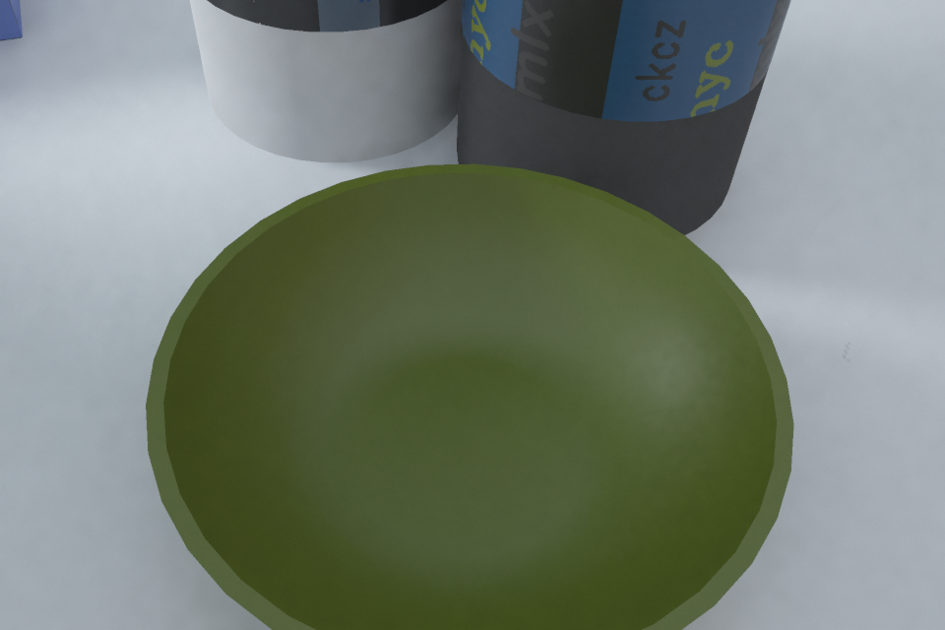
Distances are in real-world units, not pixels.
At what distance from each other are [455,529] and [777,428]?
0.062 m

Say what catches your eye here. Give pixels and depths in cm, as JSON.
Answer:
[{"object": "bowl", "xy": [469, 411], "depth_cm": 20.0}]

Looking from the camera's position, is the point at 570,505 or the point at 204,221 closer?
the point at 570,505

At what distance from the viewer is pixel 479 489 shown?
18.8 centimetres

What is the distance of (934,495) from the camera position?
197mm

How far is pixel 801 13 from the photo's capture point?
1.044ft

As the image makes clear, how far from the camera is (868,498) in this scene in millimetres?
196

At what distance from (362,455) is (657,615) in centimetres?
7.0

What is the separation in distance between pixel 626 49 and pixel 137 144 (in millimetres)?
138

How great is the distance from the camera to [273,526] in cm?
17.2

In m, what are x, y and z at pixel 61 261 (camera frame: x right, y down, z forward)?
(-0.099, -0.013, 0.229)

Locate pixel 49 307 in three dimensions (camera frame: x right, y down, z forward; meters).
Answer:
(-0.097, -0.002, 0.219)

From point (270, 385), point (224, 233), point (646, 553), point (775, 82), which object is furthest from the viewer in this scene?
point (775, 82)

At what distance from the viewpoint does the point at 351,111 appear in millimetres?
246

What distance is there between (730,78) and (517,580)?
0.116 meters

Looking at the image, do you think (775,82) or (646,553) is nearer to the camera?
(646,553)

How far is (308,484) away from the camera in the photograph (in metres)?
0.186

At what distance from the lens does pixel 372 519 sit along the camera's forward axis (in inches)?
7.20
